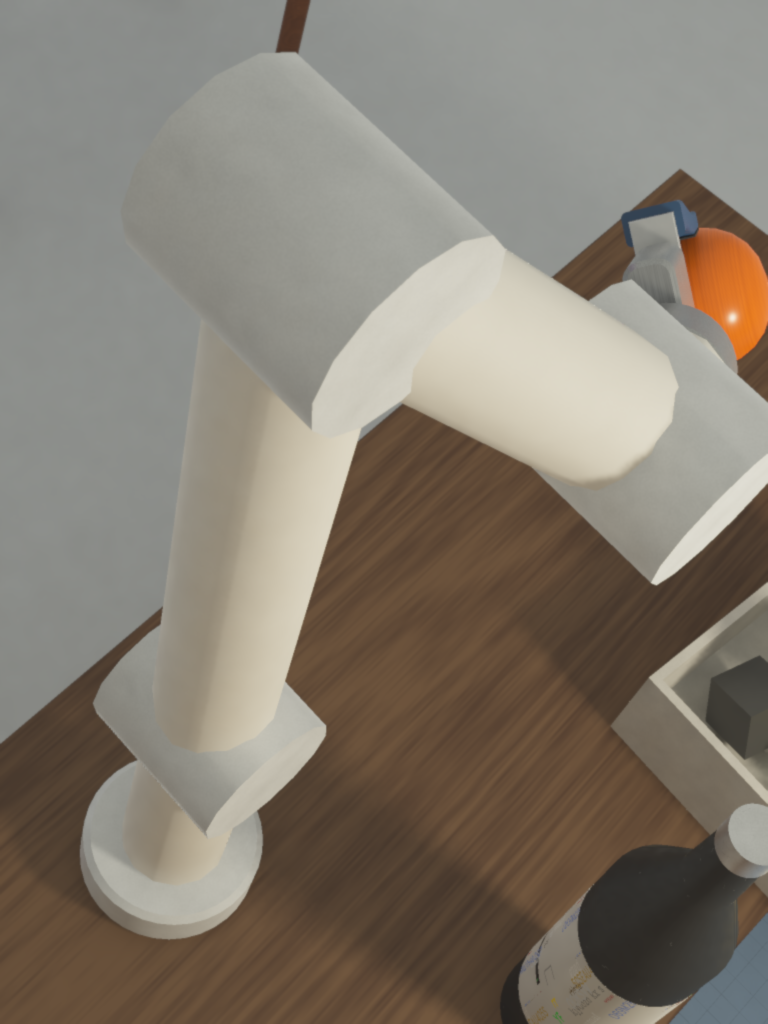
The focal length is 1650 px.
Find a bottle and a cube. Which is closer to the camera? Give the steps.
Bottle: at (643, 932), depth ≈ 82.4 cm
Cube: at (741, 706), depth ≈ 108.8 cm
Compare the depths: 82.4 < 108.8
Closer: bottle
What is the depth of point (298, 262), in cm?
47.1
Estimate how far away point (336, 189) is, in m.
0.474
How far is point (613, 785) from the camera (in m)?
1.098
